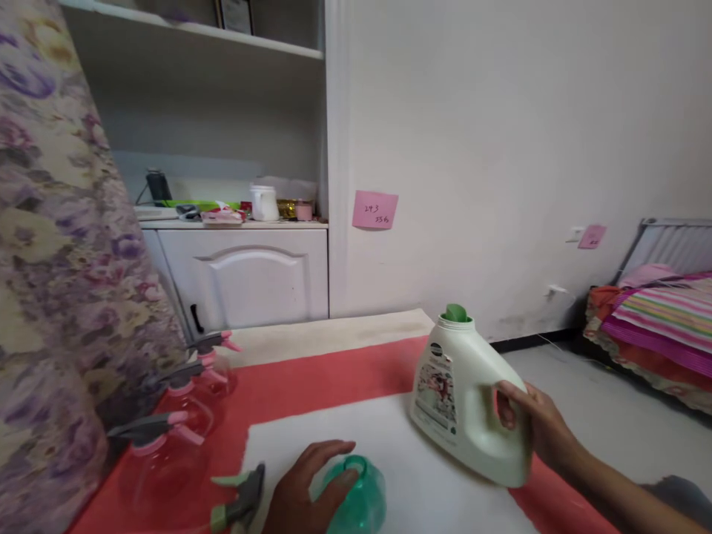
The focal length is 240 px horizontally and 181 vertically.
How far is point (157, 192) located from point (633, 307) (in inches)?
77.10

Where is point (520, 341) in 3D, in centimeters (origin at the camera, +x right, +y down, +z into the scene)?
(101.7, 61.3, 143.3)

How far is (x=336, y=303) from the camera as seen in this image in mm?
858

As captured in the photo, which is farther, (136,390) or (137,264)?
(136,390)

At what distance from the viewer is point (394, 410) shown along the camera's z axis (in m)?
0.471

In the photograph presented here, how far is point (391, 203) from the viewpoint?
2.409 ft

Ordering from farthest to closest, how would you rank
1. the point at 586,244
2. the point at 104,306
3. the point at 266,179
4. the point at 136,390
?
the point at 586,244 > the point at 266,179 > the point at 136,390 > the point at 104,306

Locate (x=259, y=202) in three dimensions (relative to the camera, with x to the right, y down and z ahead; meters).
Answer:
(-0.272, -0.241, 0.701)

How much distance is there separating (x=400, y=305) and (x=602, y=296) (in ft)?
3.428

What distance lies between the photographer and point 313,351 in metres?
0.691

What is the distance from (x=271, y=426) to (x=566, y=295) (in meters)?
1.522

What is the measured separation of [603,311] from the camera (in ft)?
3.611

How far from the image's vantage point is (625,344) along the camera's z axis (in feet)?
3.534

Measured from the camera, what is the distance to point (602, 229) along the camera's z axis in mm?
1068

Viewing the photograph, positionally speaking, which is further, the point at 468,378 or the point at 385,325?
the point at 385,325

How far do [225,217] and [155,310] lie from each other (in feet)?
1.085

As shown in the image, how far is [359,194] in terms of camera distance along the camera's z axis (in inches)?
27.70

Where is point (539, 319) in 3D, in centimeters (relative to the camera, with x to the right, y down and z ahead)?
(100.7, 38.2, 126.2)

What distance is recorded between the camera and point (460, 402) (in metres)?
0.354

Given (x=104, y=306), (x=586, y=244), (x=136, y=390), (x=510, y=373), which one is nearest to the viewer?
(x=510, y=373)

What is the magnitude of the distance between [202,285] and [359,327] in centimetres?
49.0

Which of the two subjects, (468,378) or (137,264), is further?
(137,264)

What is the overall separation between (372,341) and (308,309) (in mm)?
266
